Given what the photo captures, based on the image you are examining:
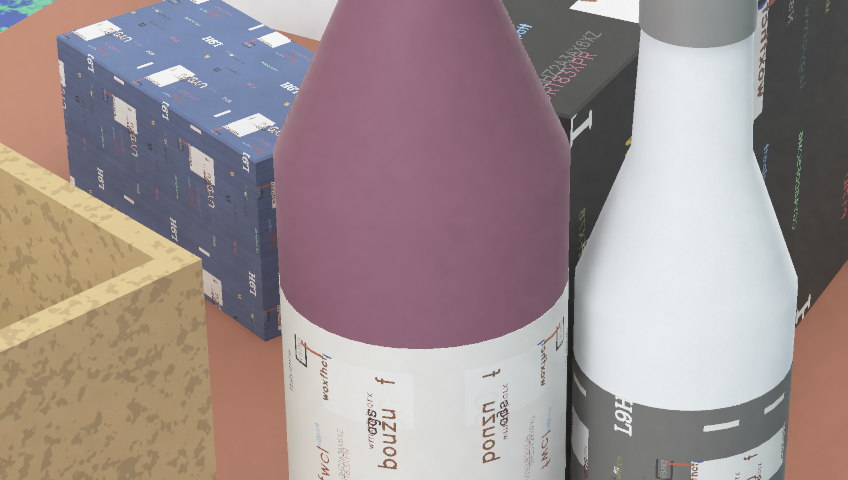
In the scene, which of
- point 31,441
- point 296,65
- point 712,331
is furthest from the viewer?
point 296,65

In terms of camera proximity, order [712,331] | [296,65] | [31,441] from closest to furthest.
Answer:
[31,441] → [712,331] → [296,65]

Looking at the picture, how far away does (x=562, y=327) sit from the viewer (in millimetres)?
650

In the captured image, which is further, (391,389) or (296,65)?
(296,65)

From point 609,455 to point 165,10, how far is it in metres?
0.36

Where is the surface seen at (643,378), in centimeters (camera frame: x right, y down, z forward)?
(5.8, 3.7, 65.9)

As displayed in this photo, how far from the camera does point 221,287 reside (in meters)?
0.92

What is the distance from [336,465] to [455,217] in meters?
0.08

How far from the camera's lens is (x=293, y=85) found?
0.92 meters

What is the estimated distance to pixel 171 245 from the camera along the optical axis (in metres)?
0.63

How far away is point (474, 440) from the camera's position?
64.0 centimetres

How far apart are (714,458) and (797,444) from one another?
0.18 metres

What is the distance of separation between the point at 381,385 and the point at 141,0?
56.2cm

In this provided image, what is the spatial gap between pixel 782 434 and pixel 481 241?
4.86 inches

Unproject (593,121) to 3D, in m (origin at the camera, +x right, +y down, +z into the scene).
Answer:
(0.046, -0.032, 0.684)

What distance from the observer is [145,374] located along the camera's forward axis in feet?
2.05

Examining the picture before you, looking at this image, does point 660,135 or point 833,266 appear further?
point 833,266

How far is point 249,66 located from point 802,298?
221 mm

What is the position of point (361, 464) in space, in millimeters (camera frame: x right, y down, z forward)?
(-16, 58, 646)

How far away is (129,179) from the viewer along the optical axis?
94.7 cm

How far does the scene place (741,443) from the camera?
26.36 inches

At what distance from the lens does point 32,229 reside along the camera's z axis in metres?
0.67

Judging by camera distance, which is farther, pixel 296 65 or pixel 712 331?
pixel 296 65
